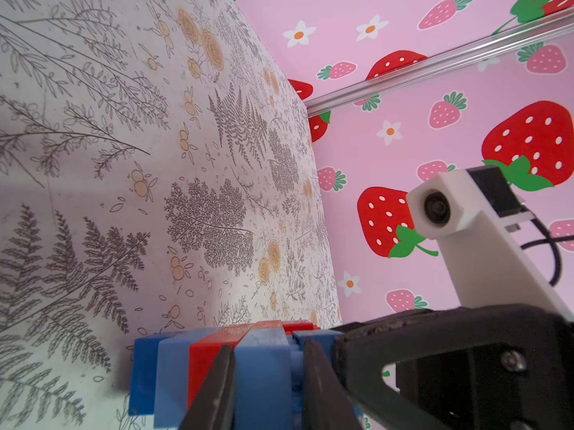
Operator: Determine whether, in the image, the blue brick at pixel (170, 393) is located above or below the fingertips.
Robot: below
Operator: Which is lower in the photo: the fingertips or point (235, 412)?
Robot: point (235, 412)
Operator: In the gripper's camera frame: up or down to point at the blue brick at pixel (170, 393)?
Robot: down
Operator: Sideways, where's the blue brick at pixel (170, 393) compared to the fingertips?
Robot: left: 1.8in
